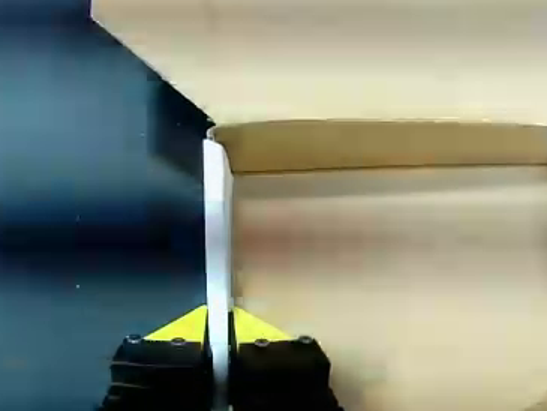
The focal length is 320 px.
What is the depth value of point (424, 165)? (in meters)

0.121m

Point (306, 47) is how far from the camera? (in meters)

0.134m

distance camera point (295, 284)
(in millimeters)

117mm

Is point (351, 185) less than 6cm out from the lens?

no

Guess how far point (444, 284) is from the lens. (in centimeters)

11.6cm

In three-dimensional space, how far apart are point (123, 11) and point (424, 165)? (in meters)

0.173m

